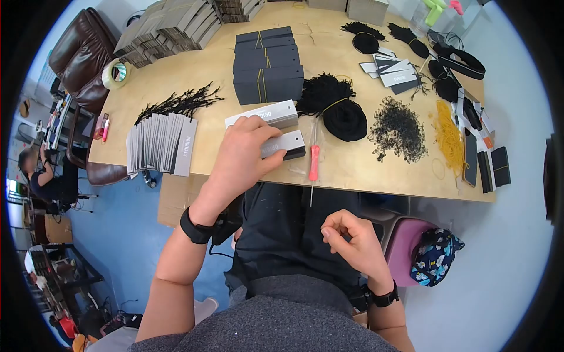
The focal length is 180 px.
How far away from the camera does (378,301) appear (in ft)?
0.820

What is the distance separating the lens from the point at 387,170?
31.4 centimetres

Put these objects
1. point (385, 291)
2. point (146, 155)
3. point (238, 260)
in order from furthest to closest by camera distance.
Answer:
point (238, 260) → point (146, 155) → point (385, 291)

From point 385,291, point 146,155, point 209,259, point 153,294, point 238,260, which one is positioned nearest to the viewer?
point 153,294

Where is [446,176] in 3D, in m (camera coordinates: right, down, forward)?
(0.398, -0.010, 0.304)

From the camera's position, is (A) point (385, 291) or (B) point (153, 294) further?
(A) point (385, 291)

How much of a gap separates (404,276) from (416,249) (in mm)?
145

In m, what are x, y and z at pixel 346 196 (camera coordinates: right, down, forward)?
(0.152, 0.040, 0.419)

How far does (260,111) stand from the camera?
0.970ft

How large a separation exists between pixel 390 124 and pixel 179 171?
0.452 meters

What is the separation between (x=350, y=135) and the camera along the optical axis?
301mm

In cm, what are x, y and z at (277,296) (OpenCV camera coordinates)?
(-1.2, 23.7, 31.3)

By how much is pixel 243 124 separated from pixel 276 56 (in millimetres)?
166

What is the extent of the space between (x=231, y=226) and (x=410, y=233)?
65.2cm

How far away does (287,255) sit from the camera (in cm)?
41.8

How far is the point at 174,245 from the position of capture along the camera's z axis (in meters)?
0.230

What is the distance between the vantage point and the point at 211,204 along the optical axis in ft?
0.726

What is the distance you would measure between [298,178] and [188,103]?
306 millimetres

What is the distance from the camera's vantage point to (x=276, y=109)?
0.297 meters

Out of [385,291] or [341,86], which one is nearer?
[385,291]

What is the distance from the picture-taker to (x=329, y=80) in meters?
0.330

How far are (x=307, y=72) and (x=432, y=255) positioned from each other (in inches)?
27.40
